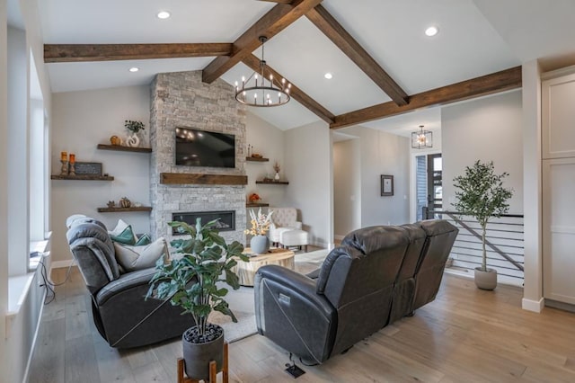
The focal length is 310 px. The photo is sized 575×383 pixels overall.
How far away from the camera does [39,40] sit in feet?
10.3

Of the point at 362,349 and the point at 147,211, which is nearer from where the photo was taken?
the point at 362,349

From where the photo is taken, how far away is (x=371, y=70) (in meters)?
4.86

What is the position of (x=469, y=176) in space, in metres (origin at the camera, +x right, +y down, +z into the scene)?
(2.57, -0.21, 4.32)

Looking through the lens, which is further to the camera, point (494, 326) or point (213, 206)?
point (213, 206)

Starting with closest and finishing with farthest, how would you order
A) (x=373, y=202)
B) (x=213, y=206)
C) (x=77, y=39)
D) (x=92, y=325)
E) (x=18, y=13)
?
(x=18, y=13)
(x=92, y=325)
(x=77, y=39)
(x=213, y=206)
(x=373, y=202)

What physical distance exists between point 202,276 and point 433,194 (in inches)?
296

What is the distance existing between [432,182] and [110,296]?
786cm

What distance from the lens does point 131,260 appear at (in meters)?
2.62

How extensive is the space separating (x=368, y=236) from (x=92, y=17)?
3.66 m

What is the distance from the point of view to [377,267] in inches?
85.0

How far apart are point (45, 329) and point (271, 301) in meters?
2.22

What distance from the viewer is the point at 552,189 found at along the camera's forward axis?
344 centimetres

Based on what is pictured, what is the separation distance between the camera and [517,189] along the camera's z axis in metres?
4.77

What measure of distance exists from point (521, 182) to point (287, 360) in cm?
454

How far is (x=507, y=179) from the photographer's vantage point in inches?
192

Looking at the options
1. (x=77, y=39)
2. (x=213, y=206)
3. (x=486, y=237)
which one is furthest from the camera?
(x=213, y=206)

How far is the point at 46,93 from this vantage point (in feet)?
13.0

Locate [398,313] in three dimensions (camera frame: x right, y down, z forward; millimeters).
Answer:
(984, 1080, 2721)

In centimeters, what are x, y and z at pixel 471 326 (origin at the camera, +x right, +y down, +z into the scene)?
(178, 131, 297)

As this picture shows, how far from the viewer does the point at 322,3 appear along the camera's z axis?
3977 mm

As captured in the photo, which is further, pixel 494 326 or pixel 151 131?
pixel 151 131

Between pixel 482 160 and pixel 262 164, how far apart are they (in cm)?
475
